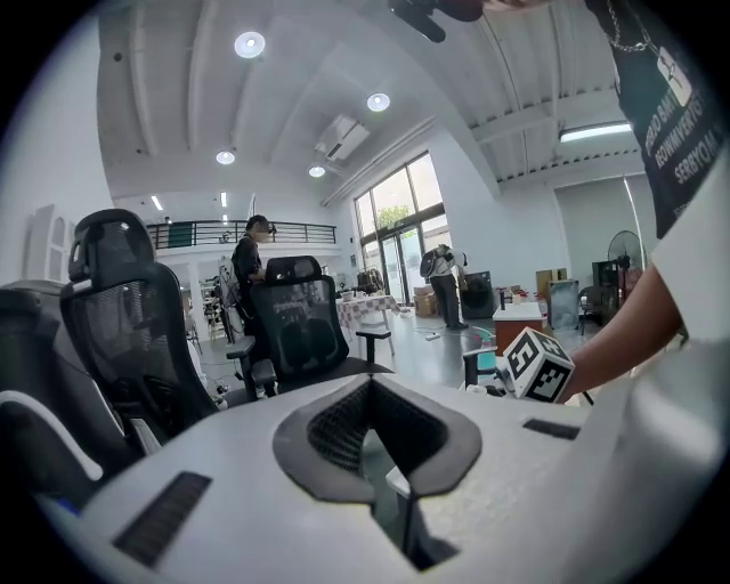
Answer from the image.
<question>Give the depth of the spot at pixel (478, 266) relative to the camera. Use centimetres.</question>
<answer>350.9 centimetres.</answer>
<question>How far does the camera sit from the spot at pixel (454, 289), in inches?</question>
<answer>108.4 inches.</answer>
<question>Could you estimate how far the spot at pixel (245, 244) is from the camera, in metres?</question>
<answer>1.183 metres.</answer>
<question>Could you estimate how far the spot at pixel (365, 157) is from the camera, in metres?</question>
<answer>4.686 metres.</answer>
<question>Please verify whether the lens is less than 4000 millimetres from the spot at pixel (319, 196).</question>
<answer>No.</answer>
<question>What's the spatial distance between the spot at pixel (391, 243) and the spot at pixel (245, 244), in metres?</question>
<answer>4.769 metres.</answer>
